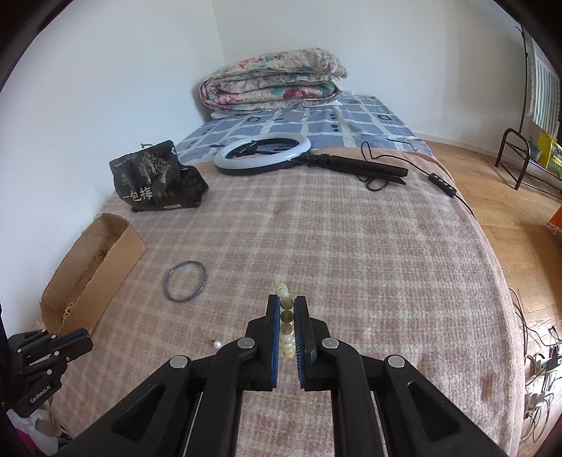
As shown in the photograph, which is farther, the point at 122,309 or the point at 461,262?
the point at 122,309

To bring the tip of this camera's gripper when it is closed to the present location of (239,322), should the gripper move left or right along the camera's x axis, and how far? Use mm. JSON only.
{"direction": "left", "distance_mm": 50}

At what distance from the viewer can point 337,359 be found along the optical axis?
6.4 cm

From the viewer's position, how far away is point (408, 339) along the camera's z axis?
0.608 ft

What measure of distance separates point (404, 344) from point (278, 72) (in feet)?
3.625

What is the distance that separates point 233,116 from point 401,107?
1.156m

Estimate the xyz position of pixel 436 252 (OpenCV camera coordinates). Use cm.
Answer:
(21.6, 1.1, 24.8)

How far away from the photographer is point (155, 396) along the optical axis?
0.047 m

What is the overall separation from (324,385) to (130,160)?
1.649 feet

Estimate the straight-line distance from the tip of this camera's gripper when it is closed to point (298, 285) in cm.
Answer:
12.8

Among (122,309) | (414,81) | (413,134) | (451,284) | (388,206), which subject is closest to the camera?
(451,284)

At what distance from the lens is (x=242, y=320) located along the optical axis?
0.233m

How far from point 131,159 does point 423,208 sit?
0.576m

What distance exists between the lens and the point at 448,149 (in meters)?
1.154

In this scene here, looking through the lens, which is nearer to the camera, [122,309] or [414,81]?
[122,309]

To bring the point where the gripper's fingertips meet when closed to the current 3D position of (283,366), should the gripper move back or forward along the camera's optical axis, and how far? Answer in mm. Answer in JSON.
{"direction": "forward", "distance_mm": 63}

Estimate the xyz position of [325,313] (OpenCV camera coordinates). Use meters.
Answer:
(0.047, 0.075, 0.225)

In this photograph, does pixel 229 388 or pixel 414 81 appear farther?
pixel 414 81

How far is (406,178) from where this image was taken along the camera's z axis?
1.232ft

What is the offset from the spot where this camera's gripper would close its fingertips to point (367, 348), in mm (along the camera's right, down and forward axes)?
(85, 70, 61)

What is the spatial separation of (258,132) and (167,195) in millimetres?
466

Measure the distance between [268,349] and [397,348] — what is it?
178 millimetres

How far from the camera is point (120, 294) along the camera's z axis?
281 mm

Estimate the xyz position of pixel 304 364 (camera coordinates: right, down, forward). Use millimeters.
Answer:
(7, 42, 67)

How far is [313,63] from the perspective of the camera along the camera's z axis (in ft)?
2.348

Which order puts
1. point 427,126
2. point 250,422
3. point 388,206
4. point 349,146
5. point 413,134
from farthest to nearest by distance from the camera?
point 427,126
point 413,134
point 349,146
point 388,206
point 250,422

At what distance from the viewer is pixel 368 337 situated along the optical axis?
19.8 centimetres
